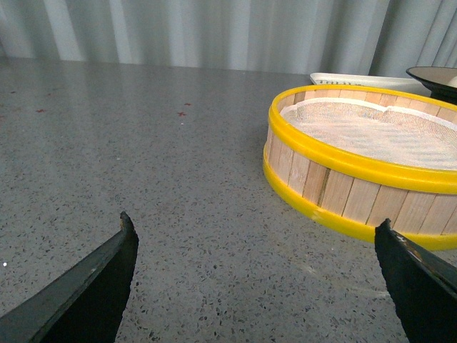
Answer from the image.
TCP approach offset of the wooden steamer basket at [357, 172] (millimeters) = 94
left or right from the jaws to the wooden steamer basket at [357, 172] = right
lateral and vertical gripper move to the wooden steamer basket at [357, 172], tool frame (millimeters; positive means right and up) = (81, -27)
